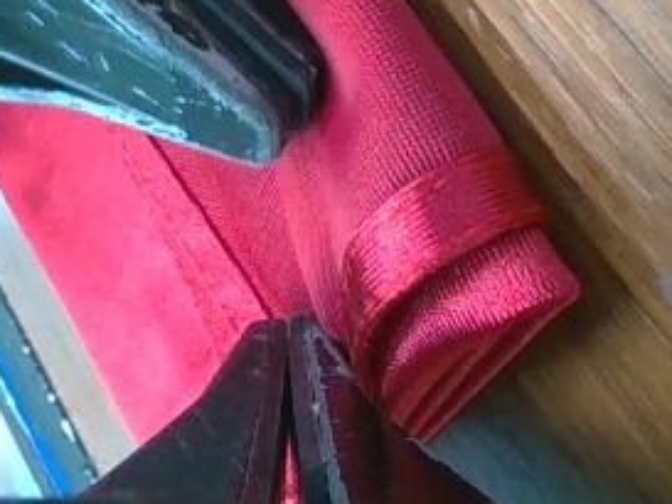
I'm wondering how far point (x=596, y=448) is from point (x=28, y=347). Give it in inches. Leave out the unit. 12.1
Can you see whether point (x=596, y=448) or point (x=173, y=293) is farther from the camera? point (x=173, y=293)
What's the depth of point (x=518, y=347) in this frame, in inches? Leave out the unit. 4.0
depth of point (x=28, y=347)
Give it in inches. Leave out the unit. 14.8
Distance of point (x=247, y=475) from the lens, in inches? Leave out the unit. 3.4
If you measured straight from point (x=173, y=293) to point (x=589, y=318) with a ruler, what would you get, in inches? Leave out the unit. 3.9
Based on this photo, what's the distance between point (x=518, y=347) and point (x=247, y=475), in inches? Leave out the unit. 1.3
